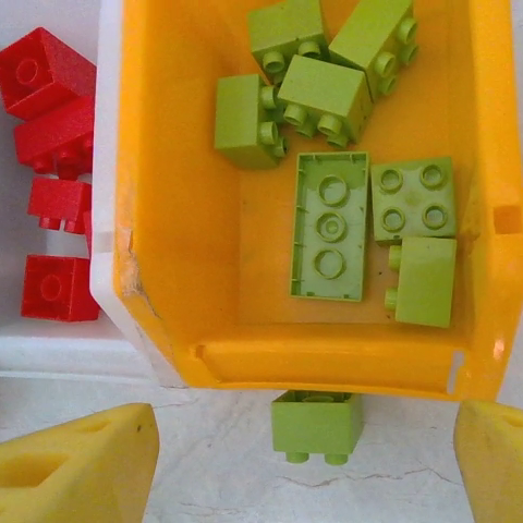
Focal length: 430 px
Prompt: If the photo is cropped starting at the upper edge, would the green brick seen at (374,43) be removed before the lime green lego seen at (420,300)?
Response: yes

Prompt: Right or left: which direction should I push the lime green lego seen at (420,300) to close its gap with the photo's centre line?
Response: left

